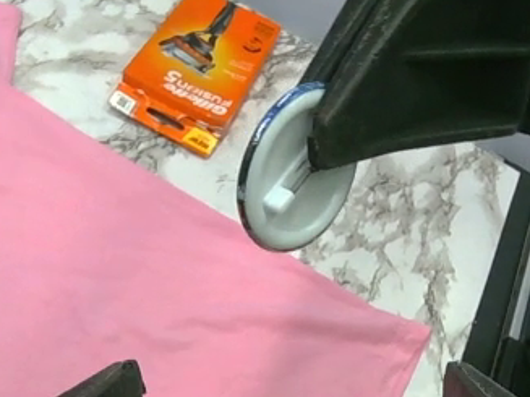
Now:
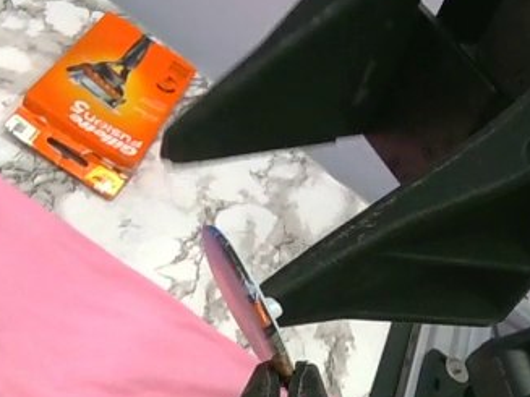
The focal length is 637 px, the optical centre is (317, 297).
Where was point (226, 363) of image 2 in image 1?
[321, 299]
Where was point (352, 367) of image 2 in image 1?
[453, 298]
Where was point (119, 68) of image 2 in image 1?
[207, 36]
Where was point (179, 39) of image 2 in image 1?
[266, 2]
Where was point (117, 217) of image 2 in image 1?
[214, 174]
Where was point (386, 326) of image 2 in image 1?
[489, 257]
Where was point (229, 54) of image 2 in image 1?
[314, 8]
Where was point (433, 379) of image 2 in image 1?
out of view
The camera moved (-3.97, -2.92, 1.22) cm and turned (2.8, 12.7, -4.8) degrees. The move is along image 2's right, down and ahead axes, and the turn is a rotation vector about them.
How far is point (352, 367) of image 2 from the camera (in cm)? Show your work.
Same point in image 1: (453, 298)
Lens distortion: small
With the camera's turn undone = (453, 298) rotated by (-2.8, -12.7, 4.8) degrees = (308, 334)
Disparity in x = 308 - 352 = -44 px
Pixels from centre = 308 - 317 = -9 px
Depth = (focal length × move right - pixels from centre × move ahead) / disparity = (637 × (-3.97) - (-9) × 1.22) / (-44) = (-2528.89 - (-10.98)) / (-44) = -2517.91 / (-44) = 57.2 cm
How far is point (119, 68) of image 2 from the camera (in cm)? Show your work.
Same point in image 1: (207, 36)
Lens distortion: small
With the camera's turn undone = (207, 36) rotated by (-2.8, -12.7, 4.8) degrees = (80, 42)
Disparity in x = 80 - 119 = -39 px
Pixels from centre = 80 - 317 = -237 px
Depth = (focal length × move right - pixels from centre × move ahead) / disparity = (637 × (-3.97) - (-237) × 1.22) / (-39) = (-2528.89 - (-289.14)) / (-39) = -2239.75 / (-39) = 57.4 cm
